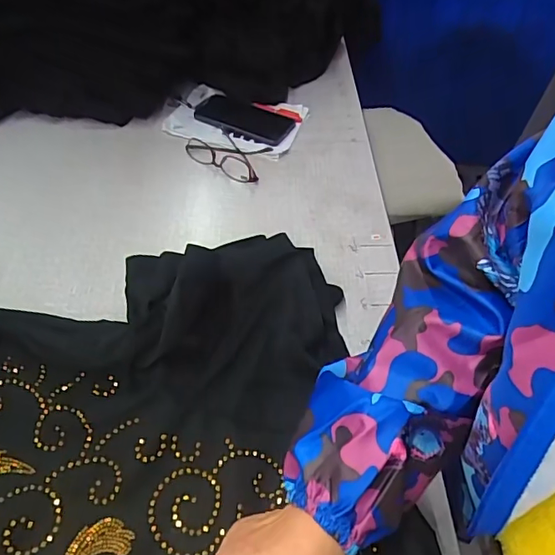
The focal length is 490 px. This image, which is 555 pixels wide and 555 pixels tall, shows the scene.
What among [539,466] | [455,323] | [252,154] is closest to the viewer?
[539,466]

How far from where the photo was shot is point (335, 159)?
803mm

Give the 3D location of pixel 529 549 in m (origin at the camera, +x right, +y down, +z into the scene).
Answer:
(0.146, 0.157, 0.284)

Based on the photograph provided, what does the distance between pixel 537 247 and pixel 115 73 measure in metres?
0.791

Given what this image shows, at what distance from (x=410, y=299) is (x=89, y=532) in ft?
1.065

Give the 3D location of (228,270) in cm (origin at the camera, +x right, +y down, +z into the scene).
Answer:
(-5.2, -0.8, 52.5)

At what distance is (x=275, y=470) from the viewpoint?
1.436 ft

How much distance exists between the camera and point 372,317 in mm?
586

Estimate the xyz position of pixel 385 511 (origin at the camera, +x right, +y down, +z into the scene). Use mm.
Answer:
(69, 150, 316)

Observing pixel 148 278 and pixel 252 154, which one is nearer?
pixel 148 278

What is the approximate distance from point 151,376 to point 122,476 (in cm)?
8.9

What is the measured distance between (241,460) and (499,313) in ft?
0.831

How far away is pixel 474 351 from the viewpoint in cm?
33.3

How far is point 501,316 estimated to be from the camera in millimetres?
319

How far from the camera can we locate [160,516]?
0.417 m

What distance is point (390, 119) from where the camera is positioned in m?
1.237

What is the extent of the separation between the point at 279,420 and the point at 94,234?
0.377 metres

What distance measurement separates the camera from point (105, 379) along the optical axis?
0.484 meters

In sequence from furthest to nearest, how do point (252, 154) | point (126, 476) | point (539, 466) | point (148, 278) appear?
1. point (252, 154)
2. point (148, 278)
3. point (126, 476)
4. point (539, 466)

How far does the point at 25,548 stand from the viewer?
15.81 inches

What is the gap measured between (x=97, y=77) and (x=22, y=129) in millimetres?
154

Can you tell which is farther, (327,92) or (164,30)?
(327,92)
